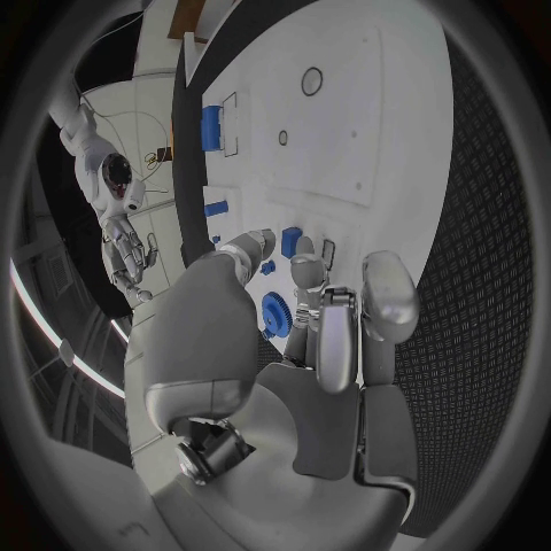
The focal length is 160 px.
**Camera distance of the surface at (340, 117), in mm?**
88 mm.

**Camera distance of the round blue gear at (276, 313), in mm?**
219 mm.

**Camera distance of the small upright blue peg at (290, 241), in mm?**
143 mm.

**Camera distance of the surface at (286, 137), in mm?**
127 mm.

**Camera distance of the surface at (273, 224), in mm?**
177 mm.

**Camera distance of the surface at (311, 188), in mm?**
127 mm.

